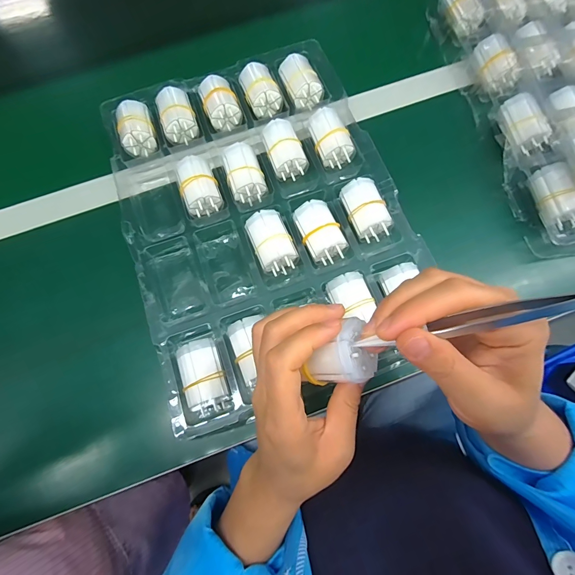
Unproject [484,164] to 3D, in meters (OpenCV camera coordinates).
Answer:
(0.231, -0.144, 0.385)

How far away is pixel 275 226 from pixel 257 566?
0.27 metres

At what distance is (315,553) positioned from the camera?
21.0cm

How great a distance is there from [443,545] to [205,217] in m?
0.34

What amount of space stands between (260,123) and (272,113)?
0.069 feet

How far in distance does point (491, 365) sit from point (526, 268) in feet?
0.78

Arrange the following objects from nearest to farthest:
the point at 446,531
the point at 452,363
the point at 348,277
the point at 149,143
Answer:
the point at 452,363
the point at 446,531
the point at 348,277
the point at 149,143

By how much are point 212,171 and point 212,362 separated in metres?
0.21

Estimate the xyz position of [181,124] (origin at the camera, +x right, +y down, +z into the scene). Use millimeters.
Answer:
(-120, -186, 374)

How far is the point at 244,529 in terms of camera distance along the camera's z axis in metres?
0.23

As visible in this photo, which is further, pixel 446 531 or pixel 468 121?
pixel 468 121

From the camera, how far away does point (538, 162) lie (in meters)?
0.34

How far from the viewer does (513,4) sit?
406mm

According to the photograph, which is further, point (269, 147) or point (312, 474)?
point (269, 147)

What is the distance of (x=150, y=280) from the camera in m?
0.34

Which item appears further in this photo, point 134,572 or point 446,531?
point 134,572

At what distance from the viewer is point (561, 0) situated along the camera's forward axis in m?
0.40

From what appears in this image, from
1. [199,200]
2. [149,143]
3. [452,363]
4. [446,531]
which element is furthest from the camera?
[149,143]

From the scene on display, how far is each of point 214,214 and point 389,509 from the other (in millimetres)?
309

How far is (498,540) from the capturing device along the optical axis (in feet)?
0.61

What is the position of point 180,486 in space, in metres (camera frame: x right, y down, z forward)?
(-0.150, 0.277, 0.458)

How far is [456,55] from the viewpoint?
417mm

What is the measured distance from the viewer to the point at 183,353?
29.0 centimetres
